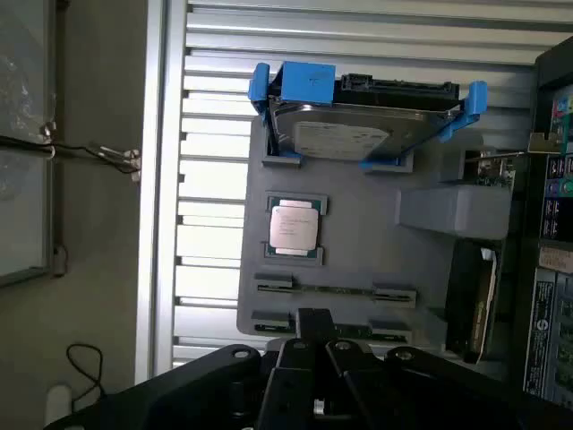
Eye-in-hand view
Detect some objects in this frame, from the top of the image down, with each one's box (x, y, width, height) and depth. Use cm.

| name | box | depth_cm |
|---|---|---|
| hard drive | [249, 62, 238, 99] | 18.7 |
| gray plastic tray | [237, 118, 218, 232] | 32.9 |
| silver CPU processor | [269, 200, 50, 56] | 31.6 |

